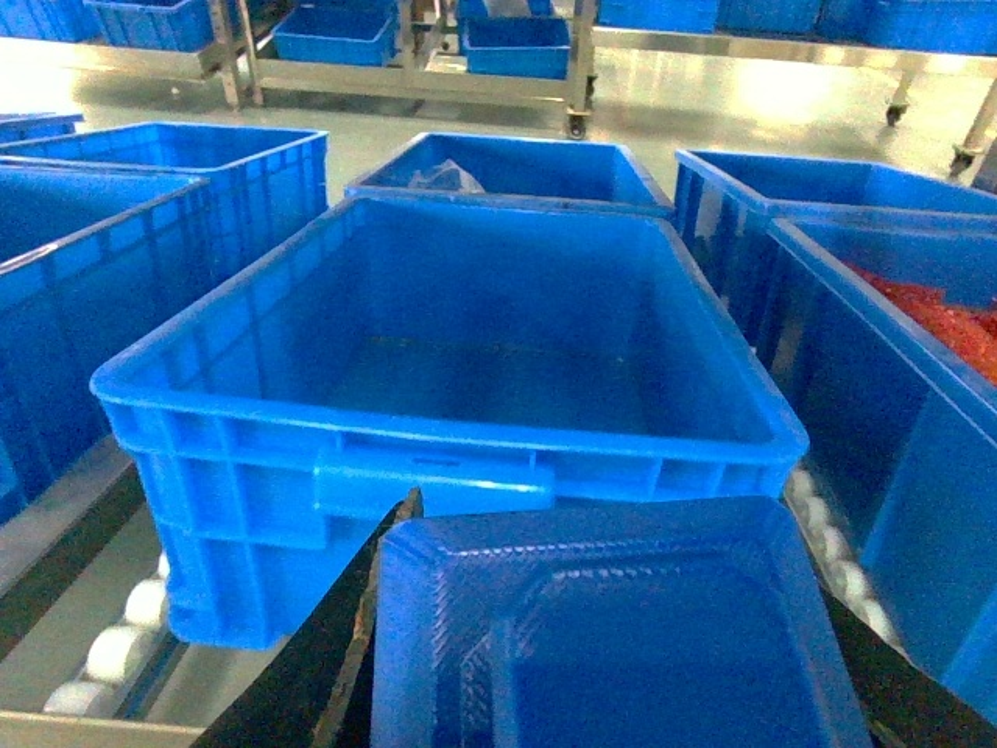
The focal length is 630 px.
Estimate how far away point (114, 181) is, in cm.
67.5
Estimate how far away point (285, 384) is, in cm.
46.8
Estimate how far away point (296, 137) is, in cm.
103.5
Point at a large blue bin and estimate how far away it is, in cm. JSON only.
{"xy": [282, 370], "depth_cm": 46.2}
